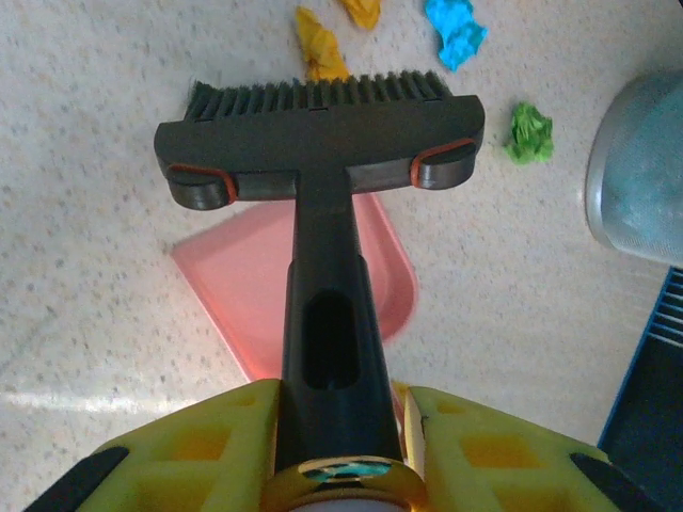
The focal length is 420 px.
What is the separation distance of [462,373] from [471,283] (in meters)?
0.103

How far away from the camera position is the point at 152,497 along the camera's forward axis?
6.0 cm

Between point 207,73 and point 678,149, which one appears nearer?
point 207,73

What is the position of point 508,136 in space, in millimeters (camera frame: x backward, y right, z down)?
(-386, 156, -112)

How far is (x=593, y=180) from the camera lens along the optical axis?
1.524ft

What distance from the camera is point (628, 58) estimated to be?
1.499 ft

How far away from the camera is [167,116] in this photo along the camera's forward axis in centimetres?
23.5

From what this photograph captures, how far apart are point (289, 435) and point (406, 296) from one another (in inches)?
10.41

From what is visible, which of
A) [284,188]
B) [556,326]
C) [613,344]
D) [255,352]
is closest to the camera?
[284,188]

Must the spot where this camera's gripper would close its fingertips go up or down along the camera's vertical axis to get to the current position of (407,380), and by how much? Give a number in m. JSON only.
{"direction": "down", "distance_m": 0.086}

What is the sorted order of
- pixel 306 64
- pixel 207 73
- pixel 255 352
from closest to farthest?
pixel 207 73
pixel 306 64
pixel 255 352

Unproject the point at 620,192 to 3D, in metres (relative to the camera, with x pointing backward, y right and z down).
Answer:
(-0.452, 0.307, -0.069)

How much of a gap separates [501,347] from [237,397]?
0.440m

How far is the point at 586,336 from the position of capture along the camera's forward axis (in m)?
0.571

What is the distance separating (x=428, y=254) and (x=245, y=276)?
167 millimetres

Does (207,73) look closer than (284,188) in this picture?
No

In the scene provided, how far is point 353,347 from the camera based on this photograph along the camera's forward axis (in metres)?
0.092

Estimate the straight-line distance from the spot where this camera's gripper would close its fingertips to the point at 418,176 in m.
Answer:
0.091

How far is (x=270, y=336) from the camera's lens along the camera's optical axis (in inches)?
12.04

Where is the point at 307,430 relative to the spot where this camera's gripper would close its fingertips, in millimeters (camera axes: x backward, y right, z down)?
(16, -8, -2)

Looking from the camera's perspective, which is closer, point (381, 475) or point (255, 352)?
point (381, 475)

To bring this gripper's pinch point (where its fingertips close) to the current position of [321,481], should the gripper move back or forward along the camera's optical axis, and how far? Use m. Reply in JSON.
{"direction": "back", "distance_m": 0.025}

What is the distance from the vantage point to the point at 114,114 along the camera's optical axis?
0.726 ft

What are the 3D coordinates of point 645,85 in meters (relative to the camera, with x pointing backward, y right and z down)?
(-0.451, 0.333, -0.186)

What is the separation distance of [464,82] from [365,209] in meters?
0.142

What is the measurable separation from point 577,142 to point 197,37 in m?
0.400

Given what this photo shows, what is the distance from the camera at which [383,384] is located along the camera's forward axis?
87 mm
